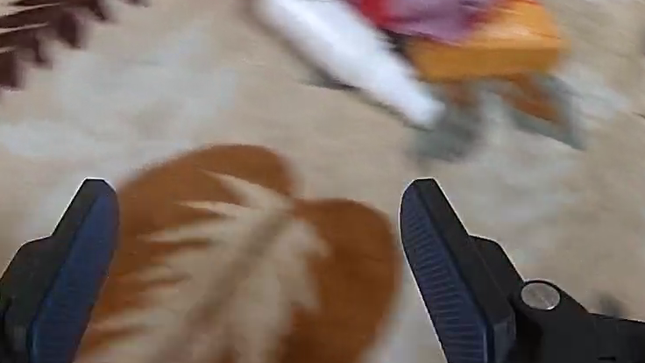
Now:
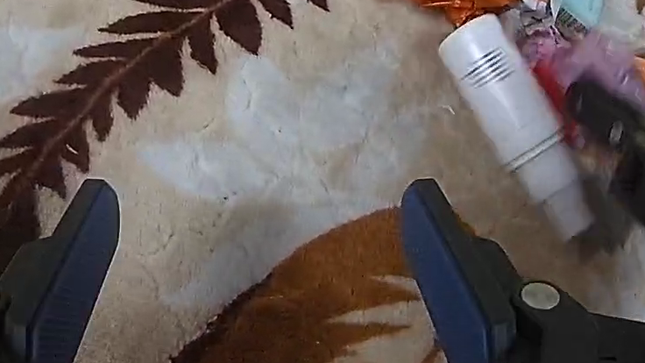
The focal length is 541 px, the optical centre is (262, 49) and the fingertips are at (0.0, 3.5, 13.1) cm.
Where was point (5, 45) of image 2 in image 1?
out of view
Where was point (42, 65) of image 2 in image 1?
out of view
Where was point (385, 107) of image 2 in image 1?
[196, 70]
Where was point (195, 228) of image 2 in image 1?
[32, 182]
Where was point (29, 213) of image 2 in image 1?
out of view
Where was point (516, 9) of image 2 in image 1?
out of view
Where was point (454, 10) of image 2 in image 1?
out of view
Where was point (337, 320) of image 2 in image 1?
[151, 240]
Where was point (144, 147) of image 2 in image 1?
out of view
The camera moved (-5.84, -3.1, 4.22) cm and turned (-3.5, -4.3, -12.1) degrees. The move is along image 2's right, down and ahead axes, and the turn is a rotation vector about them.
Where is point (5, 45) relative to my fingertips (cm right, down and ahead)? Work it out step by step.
Same point in image 1: out of view, so can't triangulate
Estimated depth ≈ 16.5 cm
Right of the camera ≈ -8.5 cm
Down from the camera ≈ -0.1 cm
Offset = (right, down, depth) - fingertips = (-8.5, -0.1, 16.5) - (0.0, 3.5, 13.1) = (-8.5, -3.6, 3.4) cm
Is that point where the fingertips would close? no
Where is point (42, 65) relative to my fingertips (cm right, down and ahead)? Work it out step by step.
Same point in image 1: out of view, so can't triangulate
Estimated depth ≈ 16.5 cm
Right of the camera ≈ -7.1 cm
Down from the camera ≈ 0.5 cm
Offset = (right, down, depth) - fingertips = (-7.1, 0.5, 16.5) - (0.0, 3.5, 13.1) = (-7.1, -3.0, 3.4) cm
Is that point where the fingertips would close? no
